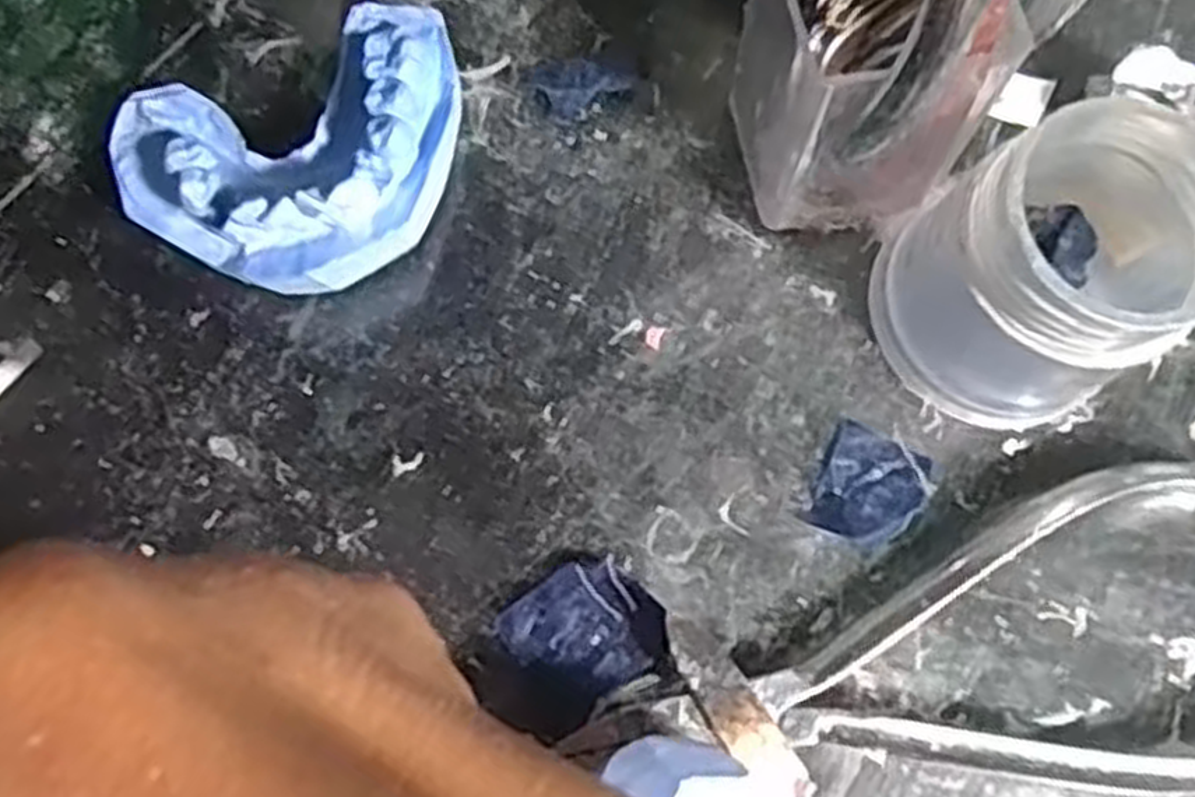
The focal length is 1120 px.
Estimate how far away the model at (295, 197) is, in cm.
20.1
